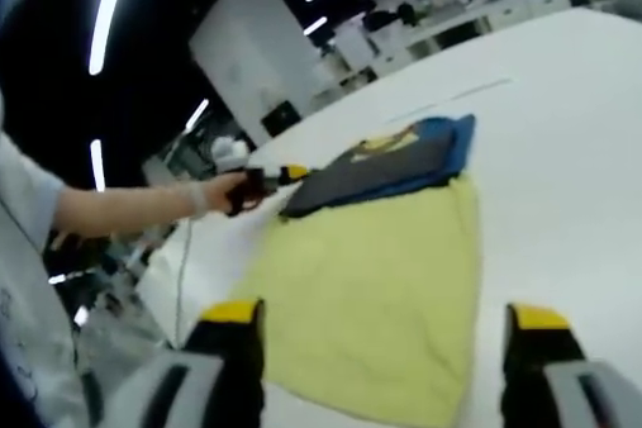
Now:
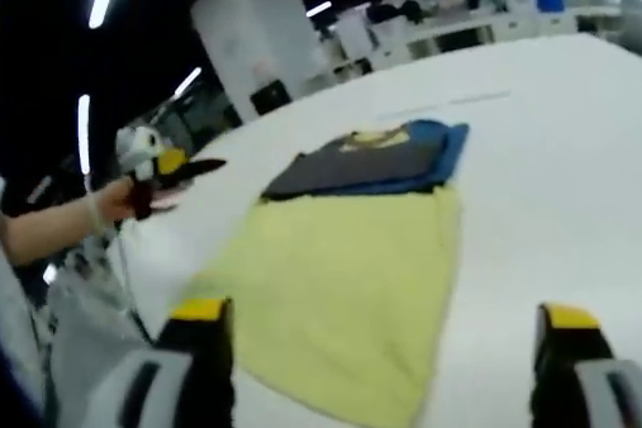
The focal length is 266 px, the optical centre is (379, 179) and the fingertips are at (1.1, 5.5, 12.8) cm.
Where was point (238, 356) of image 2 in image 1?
[269, 361]
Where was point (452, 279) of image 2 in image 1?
[478, 270]
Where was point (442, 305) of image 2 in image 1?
[474, 296]
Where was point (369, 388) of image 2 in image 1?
[406, 388]
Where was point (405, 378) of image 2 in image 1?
[445, 372]
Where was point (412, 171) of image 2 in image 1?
[425, 169]
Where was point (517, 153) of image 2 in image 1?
[526, 136]
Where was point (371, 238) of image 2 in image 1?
[393, 240]
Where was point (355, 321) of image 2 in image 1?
[386, 323]
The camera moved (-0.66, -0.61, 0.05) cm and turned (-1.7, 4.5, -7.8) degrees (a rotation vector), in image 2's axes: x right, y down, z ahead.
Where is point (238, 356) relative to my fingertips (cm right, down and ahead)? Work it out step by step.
In image 1: (269, 361)
Lens distortion: too large to triangulate
Depth ≈ 18.7 cm
Right of the camera ≈ -13.6 cm
Down from the camera ≈ 17.0 cm
Offset = (right, down, depth) - fingertips = (-13.6, 17.0, 18.7) - (1.1, 5.5, 12.8) = (-14.7, 11.5, 5.9) cm
Would the fingertips close on that exact spot? no
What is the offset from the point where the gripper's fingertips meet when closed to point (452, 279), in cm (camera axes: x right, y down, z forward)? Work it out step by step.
In image 1: (478, 270)
Lens distortion: too large to triangulate
Depth ≈ 19.5 cm
Right of the camera ≈ 5.8 cm
Down from the camera ≈ 7.9 cm
Offset = (right, down, depth) - fingertips = (5.8, 7.9, 19.5) - (1.1, 5.5, 12.8) = (4.7, 2.4, 6.7) cm
Would the fingertips close on that exact spot? no
